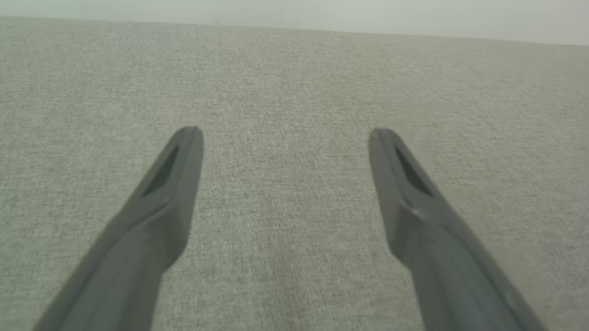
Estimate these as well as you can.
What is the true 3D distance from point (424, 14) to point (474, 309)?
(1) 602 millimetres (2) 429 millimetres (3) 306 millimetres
(1) 602 millimetres

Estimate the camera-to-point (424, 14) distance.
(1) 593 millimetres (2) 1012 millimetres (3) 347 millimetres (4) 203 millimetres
(1) 593 millimetres

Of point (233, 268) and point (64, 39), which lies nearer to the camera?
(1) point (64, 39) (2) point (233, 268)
(2) point (233, 268)

